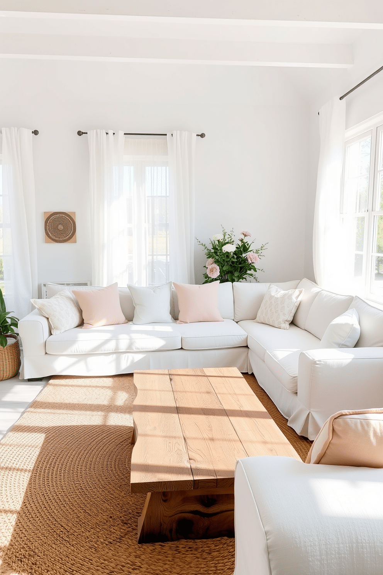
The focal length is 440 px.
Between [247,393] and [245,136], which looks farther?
[245,136]

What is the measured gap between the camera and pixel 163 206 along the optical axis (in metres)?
5.22

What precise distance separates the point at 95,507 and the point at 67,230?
11.8ft

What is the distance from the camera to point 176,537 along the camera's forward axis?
1961 millimetres

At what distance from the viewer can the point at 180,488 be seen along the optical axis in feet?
5.67

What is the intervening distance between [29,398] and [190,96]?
3707 millimetres

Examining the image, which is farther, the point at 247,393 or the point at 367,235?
the point at 367,235

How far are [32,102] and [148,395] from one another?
390cm

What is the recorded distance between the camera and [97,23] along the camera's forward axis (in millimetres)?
3748

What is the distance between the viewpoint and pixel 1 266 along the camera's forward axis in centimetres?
505

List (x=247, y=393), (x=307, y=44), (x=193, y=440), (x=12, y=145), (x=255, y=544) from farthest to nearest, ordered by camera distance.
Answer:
(x=12, y=145)
(x=307, y=44)
(x=247, y=393)
(x=193, y=440)
(x=255, y=544)

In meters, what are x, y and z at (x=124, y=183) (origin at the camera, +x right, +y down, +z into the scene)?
(-0.78, -1.20, 5.15)

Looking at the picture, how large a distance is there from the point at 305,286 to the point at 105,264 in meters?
2.25

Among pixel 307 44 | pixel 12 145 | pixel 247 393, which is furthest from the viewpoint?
pixel 12 145

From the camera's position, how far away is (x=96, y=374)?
13.2ft

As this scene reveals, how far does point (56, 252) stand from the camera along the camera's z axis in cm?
520

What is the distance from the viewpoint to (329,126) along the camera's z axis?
437 centimetres

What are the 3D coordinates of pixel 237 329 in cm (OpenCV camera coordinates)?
(44, 39, 420)

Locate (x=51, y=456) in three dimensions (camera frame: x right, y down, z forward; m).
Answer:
(-0.85, 1.02, 2.69)

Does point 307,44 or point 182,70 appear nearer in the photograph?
point 307,44

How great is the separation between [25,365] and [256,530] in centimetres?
319

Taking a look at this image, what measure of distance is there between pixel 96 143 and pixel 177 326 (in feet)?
7.60

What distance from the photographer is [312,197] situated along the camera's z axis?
521cm
